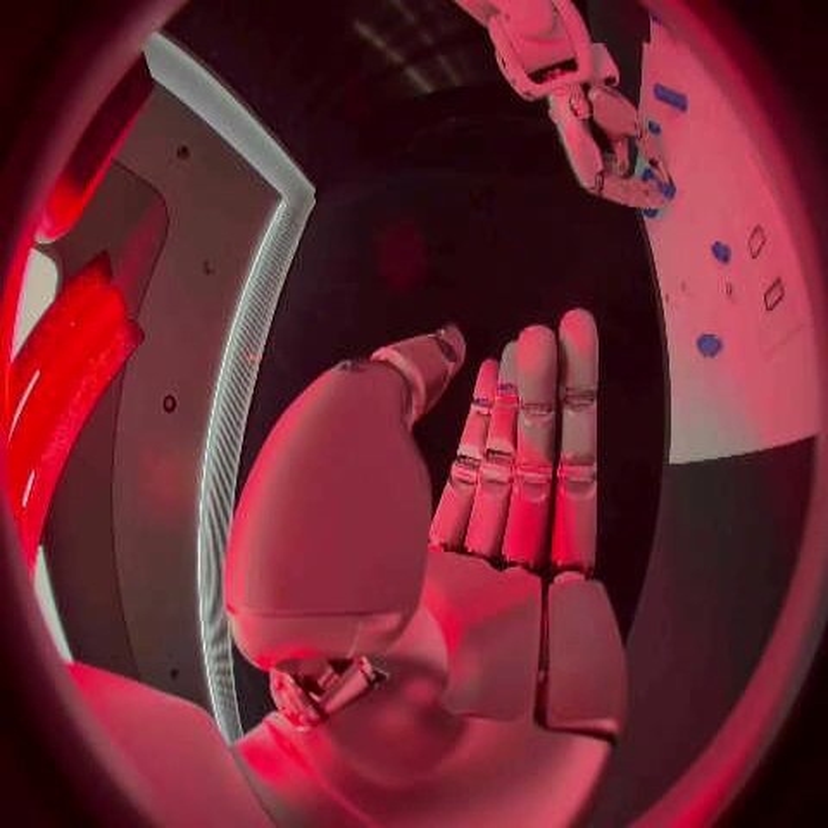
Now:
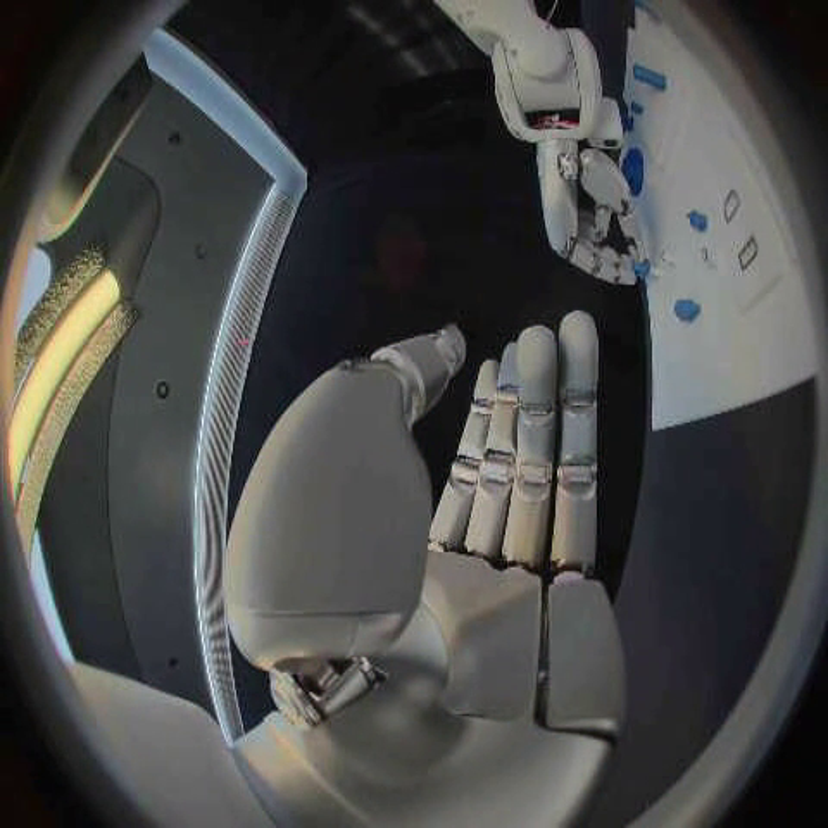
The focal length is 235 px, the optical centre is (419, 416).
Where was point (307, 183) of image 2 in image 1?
[315, 200]
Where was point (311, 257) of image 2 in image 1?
[318, 275]
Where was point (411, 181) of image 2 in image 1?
[418, 200]
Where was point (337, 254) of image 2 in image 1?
[344, 273]
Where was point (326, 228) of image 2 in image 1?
[334, 246]
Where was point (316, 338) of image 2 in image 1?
[323, 358]
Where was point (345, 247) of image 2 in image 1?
[353, 266]
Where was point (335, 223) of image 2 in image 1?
[342, 241]
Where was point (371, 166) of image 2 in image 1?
[378, 184]
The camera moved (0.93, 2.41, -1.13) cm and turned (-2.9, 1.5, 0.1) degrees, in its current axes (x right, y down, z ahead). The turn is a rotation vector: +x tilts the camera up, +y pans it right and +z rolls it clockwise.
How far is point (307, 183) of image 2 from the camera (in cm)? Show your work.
Same point in image 1: (315, 200)
Lens distortion: too large to triangulate
Depth by eye ≈ 139.7 cm
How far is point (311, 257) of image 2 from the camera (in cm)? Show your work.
Same point in image 1: (318, 275)
Lens distortion: too large to triangulate
Depth by eye ≈ 112.9 cm
